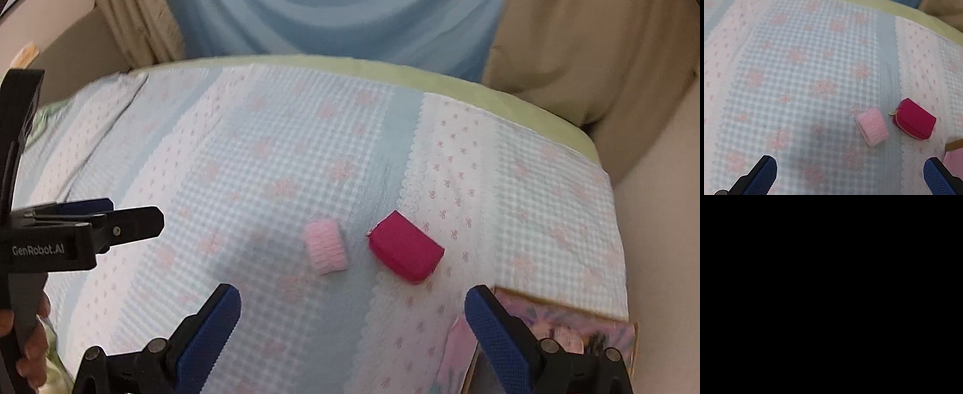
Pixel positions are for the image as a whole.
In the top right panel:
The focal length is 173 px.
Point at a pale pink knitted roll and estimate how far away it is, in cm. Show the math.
Location: (873, 126)
Endpoints: (865, 111), (880, 142)
Span in pixels = √((880 − 865)² + (142 − 111)²) = 34 px
Physical span ≈ 7.8 cm
Distance from the camera = focal length × physical span ÷ span in pixels = 173 × 7.8 ÷ 34 = 39.7 cm
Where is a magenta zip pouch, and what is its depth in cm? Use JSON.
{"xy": [915, 122], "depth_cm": 39.4}
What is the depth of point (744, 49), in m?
0.390
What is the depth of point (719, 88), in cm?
34.2
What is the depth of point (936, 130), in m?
0.448
